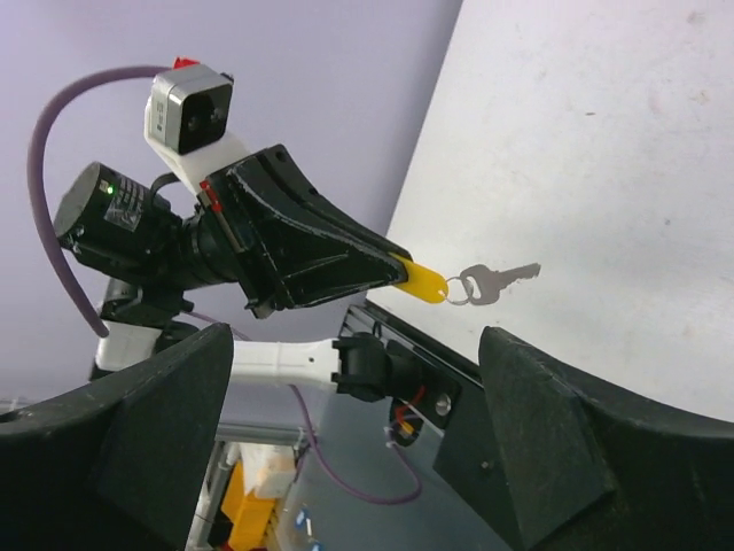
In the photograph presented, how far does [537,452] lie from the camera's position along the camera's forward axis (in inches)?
3.91

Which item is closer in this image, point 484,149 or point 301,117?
point 484,149

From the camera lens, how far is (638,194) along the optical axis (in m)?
0.467

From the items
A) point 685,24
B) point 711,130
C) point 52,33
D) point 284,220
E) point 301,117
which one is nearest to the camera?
point 284,220

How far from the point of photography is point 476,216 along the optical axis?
0.685 meters

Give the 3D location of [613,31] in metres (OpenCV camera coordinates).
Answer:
(0.304, -0.296, 0.545)

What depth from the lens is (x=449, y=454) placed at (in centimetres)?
60.5

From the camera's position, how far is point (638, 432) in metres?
0.064

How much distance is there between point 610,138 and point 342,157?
1.630ft

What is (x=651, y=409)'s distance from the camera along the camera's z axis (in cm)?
7.7

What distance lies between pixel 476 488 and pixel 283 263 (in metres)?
0.423

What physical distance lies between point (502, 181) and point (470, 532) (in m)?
0.465

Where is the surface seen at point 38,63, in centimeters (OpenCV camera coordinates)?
(-47.4, -30.5, 64.8)

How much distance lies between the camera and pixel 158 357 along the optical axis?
10.7 cm

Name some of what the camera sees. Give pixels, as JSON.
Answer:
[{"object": "key", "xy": [496, 279]}, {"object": "yellow keyring", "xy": [422, 279]}]

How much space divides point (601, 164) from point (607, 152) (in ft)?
0.050

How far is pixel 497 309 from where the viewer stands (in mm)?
601

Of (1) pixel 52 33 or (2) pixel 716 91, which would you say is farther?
(1) pixel 52 33
